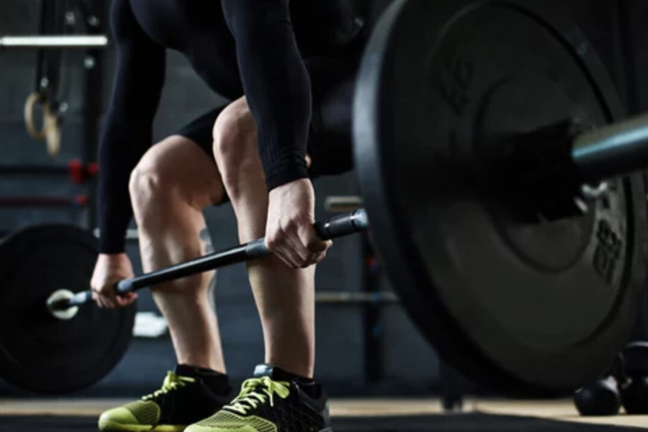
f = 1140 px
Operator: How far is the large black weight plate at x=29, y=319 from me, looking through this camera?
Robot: 3.18 m.
